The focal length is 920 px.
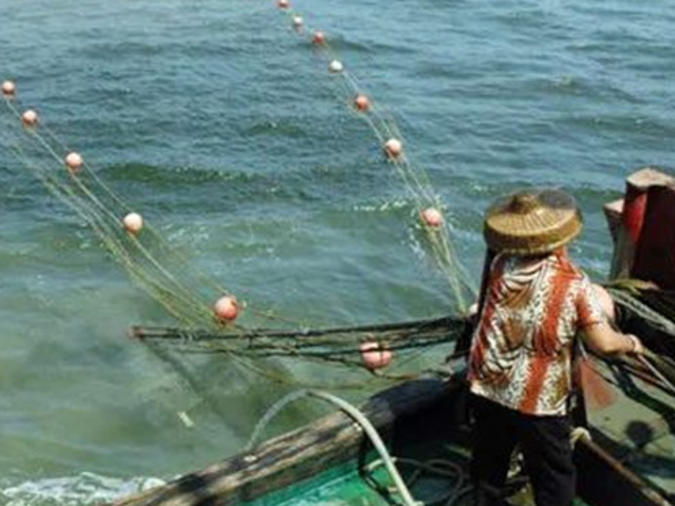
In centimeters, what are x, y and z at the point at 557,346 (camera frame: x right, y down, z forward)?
(96, 40, 409)

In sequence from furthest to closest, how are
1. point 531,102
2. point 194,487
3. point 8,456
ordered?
point 531,102
point 8,456
point 194,487

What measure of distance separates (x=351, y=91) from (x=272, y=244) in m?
6.88

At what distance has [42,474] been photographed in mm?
7764

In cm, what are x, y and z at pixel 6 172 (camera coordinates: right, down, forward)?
(-496, -120, 1358)

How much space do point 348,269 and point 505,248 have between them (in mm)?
7511

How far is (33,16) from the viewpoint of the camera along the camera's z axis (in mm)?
23224

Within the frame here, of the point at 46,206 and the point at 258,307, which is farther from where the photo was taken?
the point at 46,206

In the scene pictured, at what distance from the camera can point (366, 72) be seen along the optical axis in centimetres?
1951

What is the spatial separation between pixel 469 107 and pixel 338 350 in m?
11.2

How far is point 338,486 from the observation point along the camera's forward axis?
5208 millimetres

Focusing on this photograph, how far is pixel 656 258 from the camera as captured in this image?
21.7 ft

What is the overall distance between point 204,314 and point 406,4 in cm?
1918

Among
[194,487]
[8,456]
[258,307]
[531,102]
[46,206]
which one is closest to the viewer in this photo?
[194,487]

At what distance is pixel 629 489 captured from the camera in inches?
193

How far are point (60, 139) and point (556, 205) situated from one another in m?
12.5

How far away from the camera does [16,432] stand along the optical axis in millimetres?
8188

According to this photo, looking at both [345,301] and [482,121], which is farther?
[482,121]

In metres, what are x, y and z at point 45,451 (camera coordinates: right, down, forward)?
(-2.54, 1.72, 8.00)

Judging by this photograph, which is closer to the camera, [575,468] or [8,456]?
[575,468]

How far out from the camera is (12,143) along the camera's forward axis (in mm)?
14734

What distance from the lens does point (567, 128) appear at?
1674cm

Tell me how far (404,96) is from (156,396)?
1077cm
